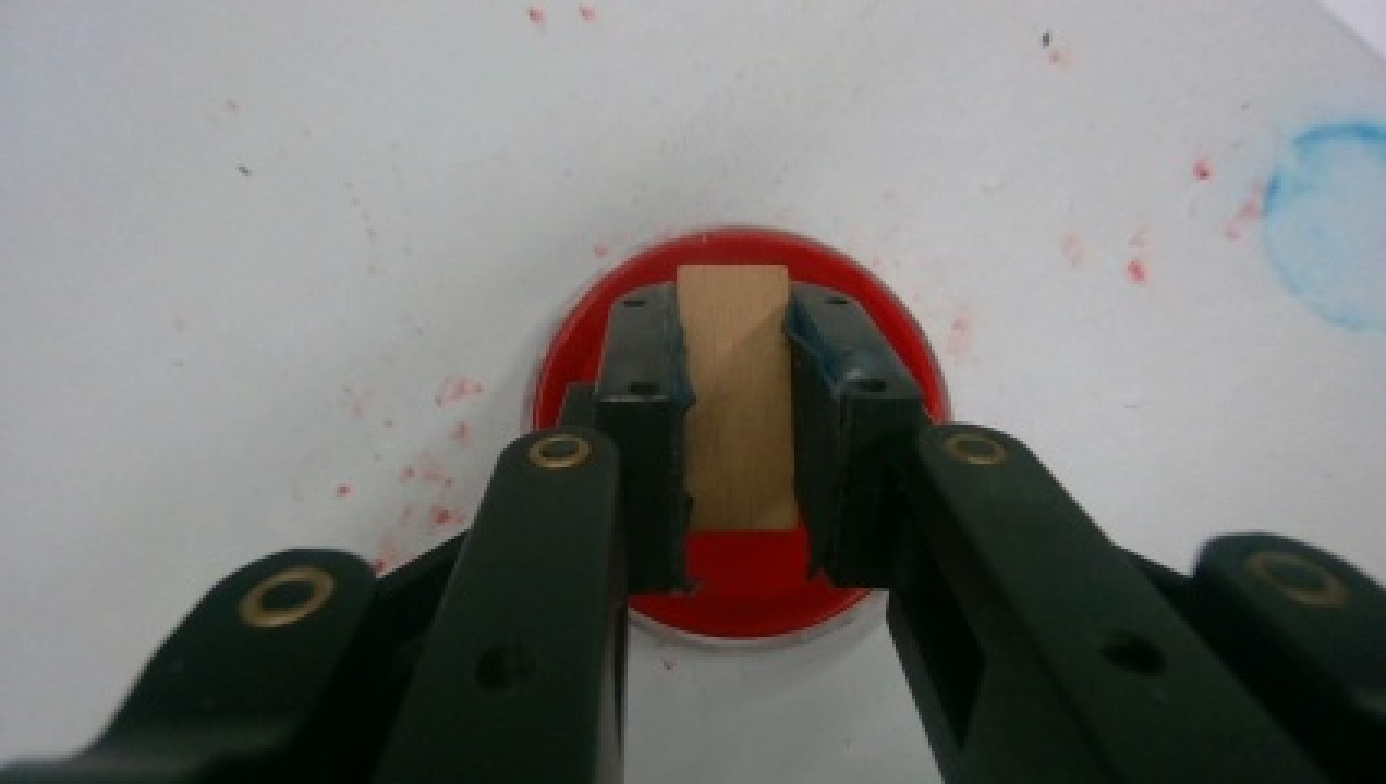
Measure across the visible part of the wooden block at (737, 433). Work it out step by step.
Real size ≈ 3.9 cm
Endpoints: (733, 264), (740, 526)
Size in pixels = √((740 - 733)² + (526 - 264)²) = 262 px
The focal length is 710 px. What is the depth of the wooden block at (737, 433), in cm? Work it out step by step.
Distance = focal length × real size / size in pixels = 710 × 3.9 / 262 = 10.6 cm
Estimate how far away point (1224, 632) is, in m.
0.063
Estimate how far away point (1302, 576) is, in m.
0.063
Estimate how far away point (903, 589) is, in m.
0.084
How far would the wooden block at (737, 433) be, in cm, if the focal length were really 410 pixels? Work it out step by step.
Distance = focal length × real size / size in pixels = 410 × 3.9 / 262 = 6.1 cm
